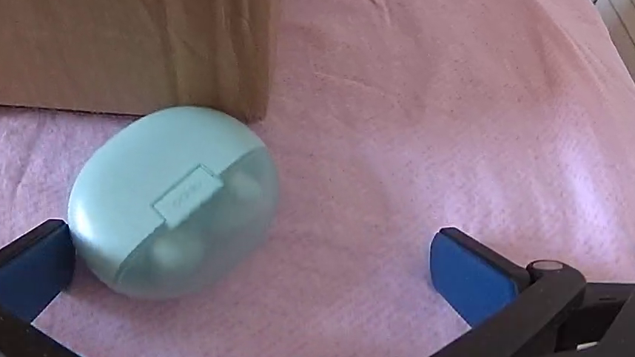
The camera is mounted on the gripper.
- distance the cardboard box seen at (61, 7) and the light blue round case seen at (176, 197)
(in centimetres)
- 5.8 cm
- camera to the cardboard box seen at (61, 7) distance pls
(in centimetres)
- 13.8 cm
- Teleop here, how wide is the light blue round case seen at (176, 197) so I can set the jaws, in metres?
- 0.056 m
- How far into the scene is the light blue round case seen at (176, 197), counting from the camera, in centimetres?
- 13.4 cm
